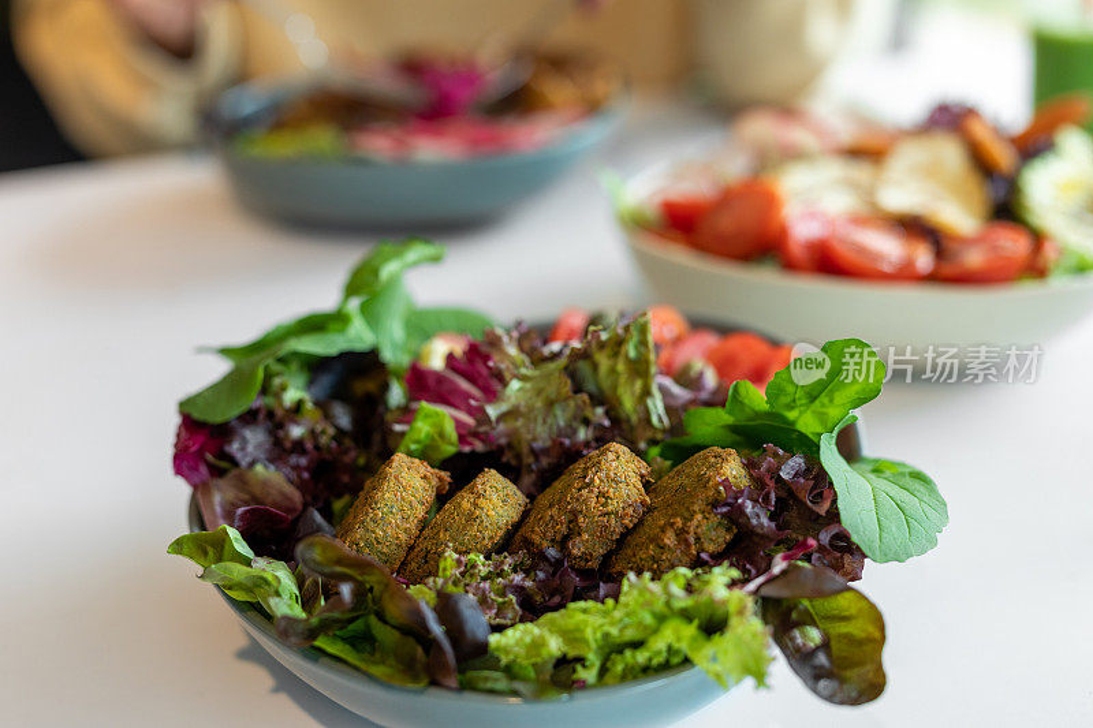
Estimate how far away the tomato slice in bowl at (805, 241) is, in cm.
57.4
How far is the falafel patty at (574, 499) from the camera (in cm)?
40.6
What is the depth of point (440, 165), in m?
0.72
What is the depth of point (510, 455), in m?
0.41
